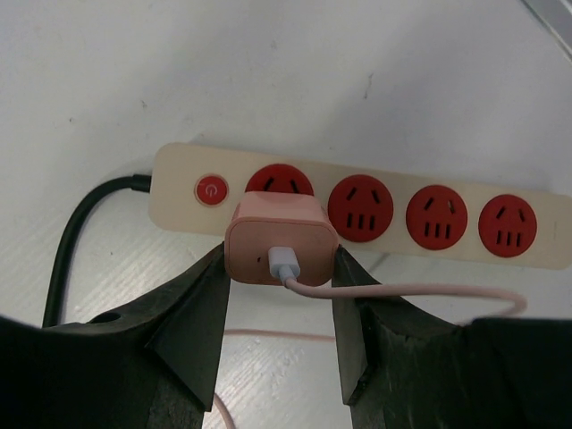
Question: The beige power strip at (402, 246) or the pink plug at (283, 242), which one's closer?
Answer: pink plug

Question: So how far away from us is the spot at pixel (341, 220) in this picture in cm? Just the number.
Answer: 18.9

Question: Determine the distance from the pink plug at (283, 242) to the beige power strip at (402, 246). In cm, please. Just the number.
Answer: 9.4

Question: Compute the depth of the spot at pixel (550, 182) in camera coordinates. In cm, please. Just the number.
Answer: 24.1

